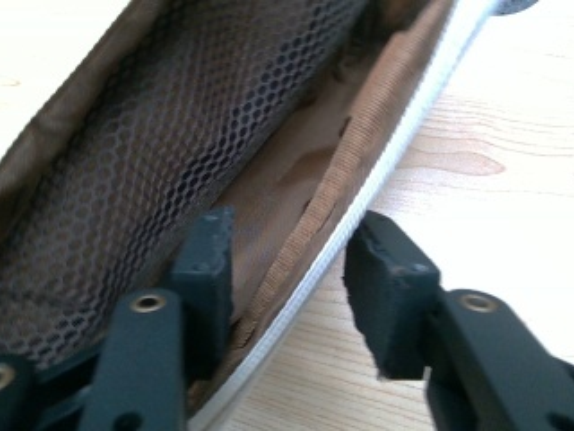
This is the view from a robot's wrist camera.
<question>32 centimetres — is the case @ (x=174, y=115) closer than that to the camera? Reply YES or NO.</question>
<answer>YES</answer>
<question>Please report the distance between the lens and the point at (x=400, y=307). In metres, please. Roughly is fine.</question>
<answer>0.07 metres</answer>
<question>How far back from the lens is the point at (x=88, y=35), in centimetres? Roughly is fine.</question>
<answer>22 centimetres</answer>
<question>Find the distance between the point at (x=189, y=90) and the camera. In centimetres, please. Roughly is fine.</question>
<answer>14 centimetres</answer>
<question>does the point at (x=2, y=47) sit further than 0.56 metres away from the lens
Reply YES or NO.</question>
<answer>NO</answer>
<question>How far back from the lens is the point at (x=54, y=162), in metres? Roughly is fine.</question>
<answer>0.13 metres</answer>
